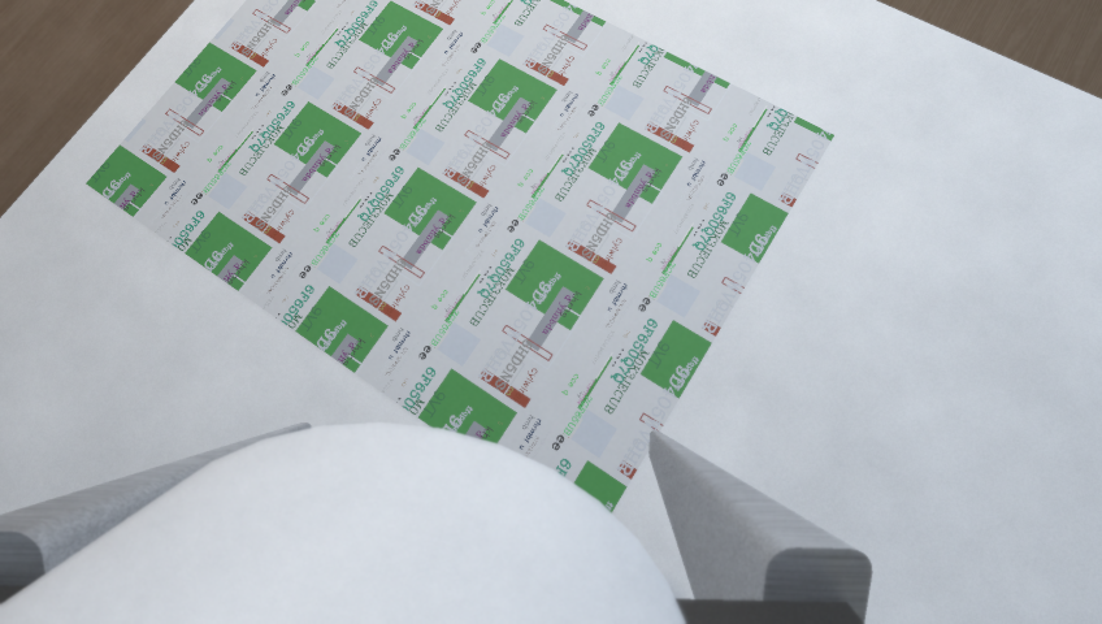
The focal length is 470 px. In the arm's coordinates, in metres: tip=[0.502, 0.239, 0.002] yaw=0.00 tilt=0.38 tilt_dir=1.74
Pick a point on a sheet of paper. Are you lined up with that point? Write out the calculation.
Sheet of paper: pixel (474, 208)
Where the gripper would land: (504, 432)
Offset right in the image ≈ -0.018 m
Offset up in the image ≈ 0.101 m
Image right, in the arm's axes = (cos(yaw), sin(yaw)) = (cos(0.00), sin(0.00)) = (1.000, 0.000)
Image up, in the arm's axes = (-sin(yaw), cos(yaw)) = (0.000, 1.000)
Move = offset right × image right + offset up × image up = -0.018 × (1.000, 0.000) + 0.101 × (0.000, 1.000) = (-0.018, 0.101) m
New position = tip + move = (0.502, 0.239) + (-0.018, 0.101) = (0.484, 0.340) m
Distance to move = √((-0.018)² + 0.101²) = 0.103 m
Lined up (within 0.02 m)? 0.103 ≥ 0.02, so no
